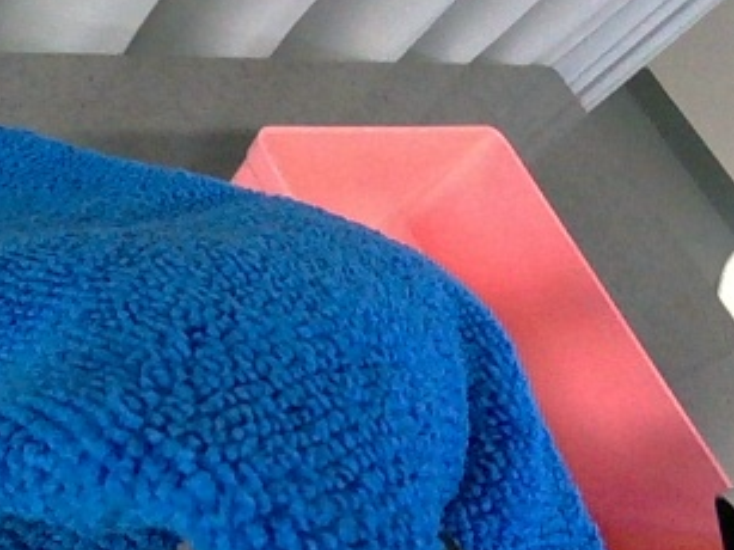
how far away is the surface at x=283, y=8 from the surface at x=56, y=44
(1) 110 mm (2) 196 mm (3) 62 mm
2
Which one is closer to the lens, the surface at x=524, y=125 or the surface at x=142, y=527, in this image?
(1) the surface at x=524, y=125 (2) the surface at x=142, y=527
2
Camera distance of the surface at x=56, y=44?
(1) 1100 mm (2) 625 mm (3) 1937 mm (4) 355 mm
2
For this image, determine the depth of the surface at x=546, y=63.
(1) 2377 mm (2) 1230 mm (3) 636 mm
2
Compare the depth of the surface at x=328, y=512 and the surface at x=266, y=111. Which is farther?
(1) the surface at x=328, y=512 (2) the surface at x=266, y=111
2
